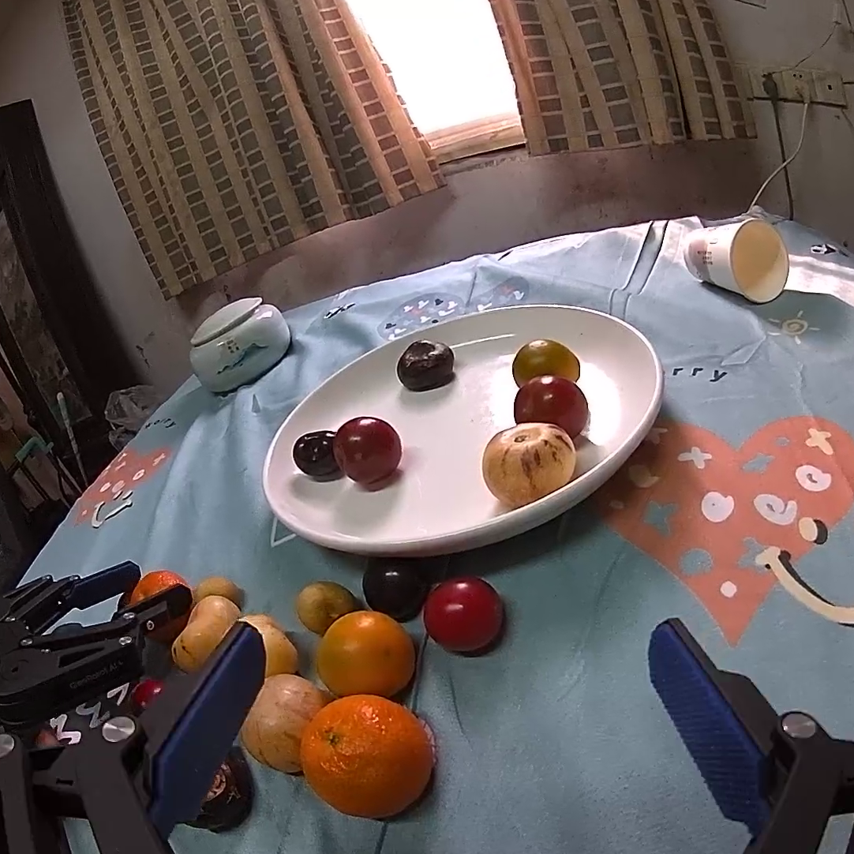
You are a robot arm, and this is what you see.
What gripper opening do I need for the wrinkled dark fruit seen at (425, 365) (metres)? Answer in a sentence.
For the wrinkled dark fruit seen at (425, 365), the width is 0.043 metres.
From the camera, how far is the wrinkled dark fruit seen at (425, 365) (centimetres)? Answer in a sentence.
The wrinkled dark fruit seen at (425, 365) appears at a camera distance of 35.7 centimetres.
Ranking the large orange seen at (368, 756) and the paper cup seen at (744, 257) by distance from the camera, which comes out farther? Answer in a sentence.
Between the large orange seen at (368, 756) and the paper cup seen at (744, 257), the object deeper in the scene is the paper cup.
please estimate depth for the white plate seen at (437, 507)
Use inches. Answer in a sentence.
The distance between the lens and the white plate seen at (437, 507) is 10.3 inches.
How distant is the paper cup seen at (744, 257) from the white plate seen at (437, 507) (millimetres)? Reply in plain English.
Straight-line distance, the white plate seen at (437, 507) to the paper cup seen at (744, 257): 317 millimetres.
